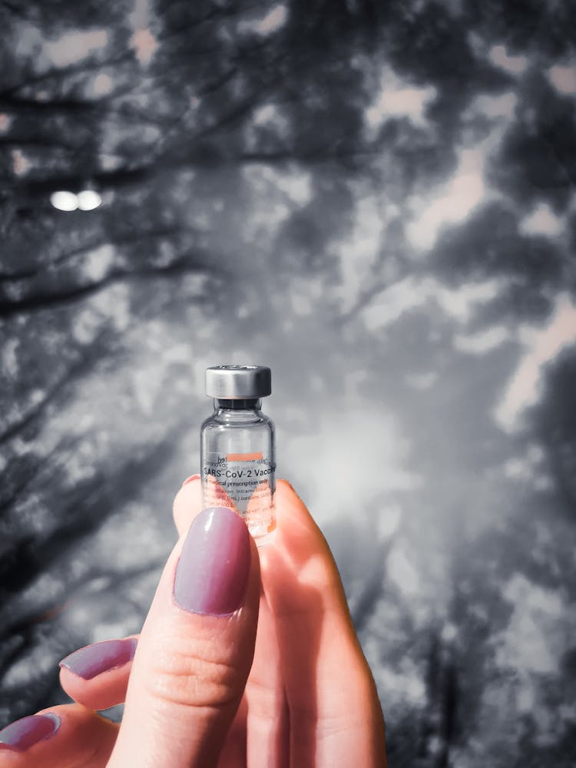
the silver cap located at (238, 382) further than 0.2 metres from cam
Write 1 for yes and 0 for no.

0

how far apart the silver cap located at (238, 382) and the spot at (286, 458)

0.050 metres

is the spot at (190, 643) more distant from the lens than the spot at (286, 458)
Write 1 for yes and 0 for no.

0

